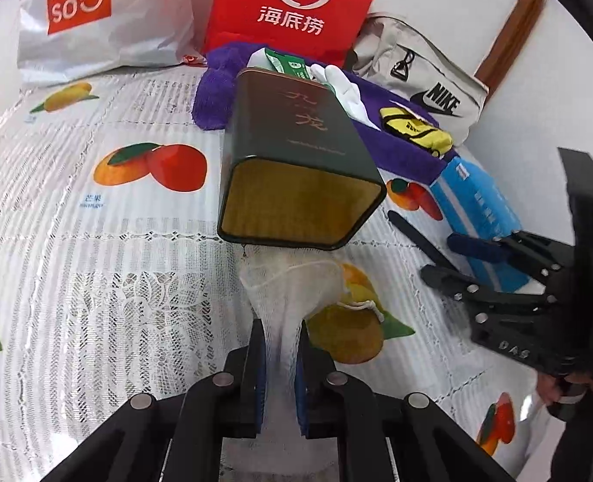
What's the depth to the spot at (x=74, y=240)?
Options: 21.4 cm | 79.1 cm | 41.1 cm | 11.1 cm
11.1 cm

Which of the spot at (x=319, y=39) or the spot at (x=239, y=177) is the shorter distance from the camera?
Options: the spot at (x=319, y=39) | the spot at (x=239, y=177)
the spot at (x=239, y=177)

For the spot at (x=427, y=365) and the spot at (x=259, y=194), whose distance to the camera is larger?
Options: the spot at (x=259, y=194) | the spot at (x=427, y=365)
the spot at (x=427, y=365)

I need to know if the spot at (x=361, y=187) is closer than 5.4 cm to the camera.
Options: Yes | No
No

